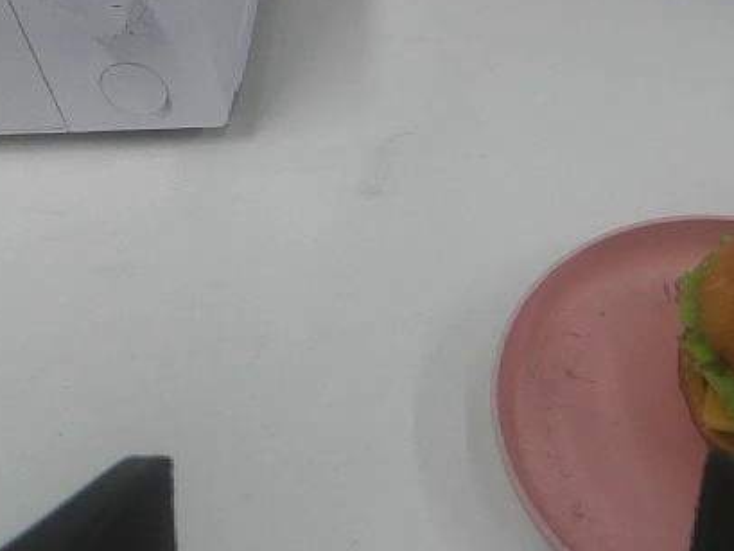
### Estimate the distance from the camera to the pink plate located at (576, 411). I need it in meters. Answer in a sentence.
The camera is 0.397 metres from the pink plate located at (576, 411).

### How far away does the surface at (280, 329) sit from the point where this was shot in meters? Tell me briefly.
Around 0.450 metres.

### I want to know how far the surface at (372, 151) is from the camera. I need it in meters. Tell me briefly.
Somewhere near 0.528 metres.

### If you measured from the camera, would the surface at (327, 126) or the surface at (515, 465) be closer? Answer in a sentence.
The surface at (515, 465) is closest.

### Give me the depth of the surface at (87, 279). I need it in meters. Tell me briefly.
Roughly 0.485 metres.

